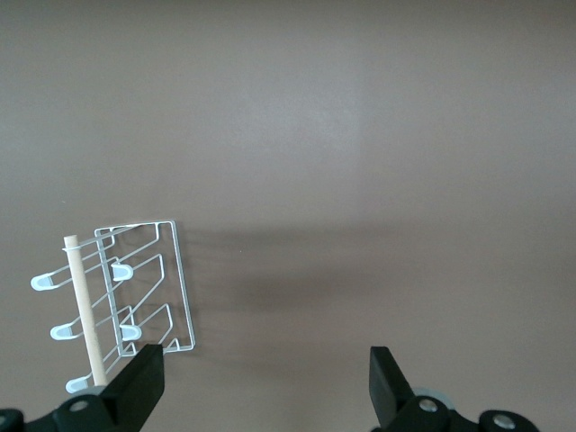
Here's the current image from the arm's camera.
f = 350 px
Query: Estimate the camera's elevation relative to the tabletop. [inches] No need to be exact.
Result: 22 in
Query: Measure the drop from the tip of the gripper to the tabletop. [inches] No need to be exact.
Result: 16 in
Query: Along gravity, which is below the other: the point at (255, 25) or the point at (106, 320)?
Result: the point at (255, 25)
